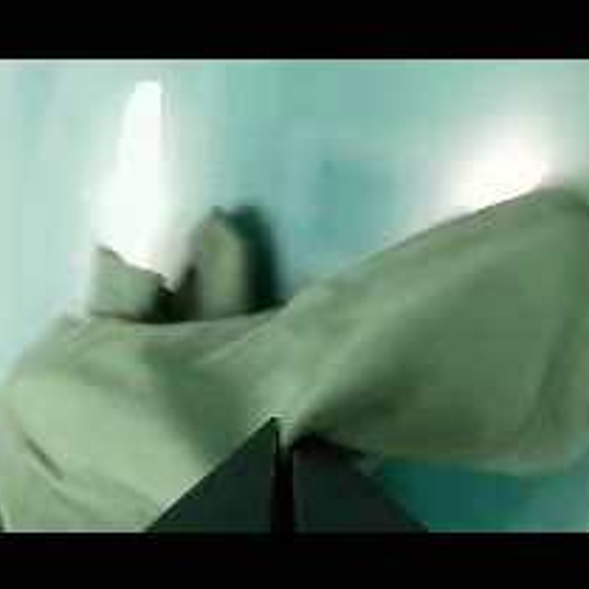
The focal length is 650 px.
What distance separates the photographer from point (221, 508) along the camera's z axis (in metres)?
0.132

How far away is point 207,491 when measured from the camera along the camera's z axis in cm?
14.0

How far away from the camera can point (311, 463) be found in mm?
158

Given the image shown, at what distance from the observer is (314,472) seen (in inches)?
6.03

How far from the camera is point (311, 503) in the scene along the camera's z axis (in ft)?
0.453

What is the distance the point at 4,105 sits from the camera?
488 mm

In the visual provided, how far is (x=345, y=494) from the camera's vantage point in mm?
139

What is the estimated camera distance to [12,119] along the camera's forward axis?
0.485m

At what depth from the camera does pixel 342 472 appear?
15.2cm
